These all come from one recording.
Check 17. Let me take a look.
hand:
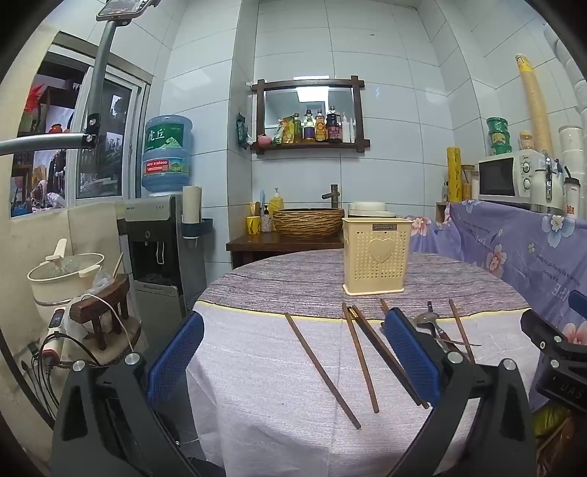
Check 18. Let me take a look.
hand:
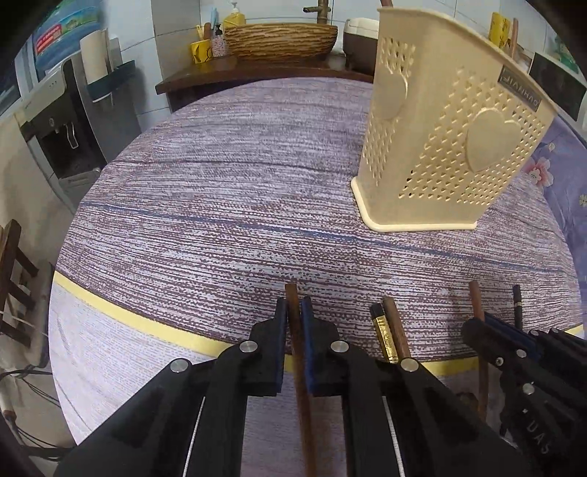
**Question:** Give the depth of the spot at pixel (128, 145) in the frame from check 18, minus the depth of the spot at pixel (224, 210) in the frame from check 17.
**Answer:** -882 mm.

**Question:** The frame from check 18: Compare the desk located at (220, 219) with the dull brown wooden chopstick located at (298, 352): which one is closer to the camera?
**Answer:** The dull brown wooden chopstick.

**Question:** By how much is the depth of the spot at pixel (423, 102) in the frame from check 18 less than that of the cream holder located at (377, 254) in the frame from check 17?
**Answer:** 355 mm.

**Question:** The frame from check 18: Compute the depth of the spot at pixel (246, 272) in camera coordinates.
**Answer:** 147 mm.

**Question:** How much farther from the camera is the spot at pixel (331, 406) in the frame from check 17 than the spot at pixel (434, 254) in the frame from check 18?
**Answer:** 26 mm.

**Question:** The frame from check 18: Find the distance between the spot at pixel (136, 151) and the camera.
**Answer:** 232 mm.

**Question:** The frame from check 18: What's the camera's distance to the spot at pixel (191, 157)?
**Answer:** 217 mm.

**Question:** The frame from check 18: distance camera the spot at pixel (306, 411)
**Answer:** 98 mm.

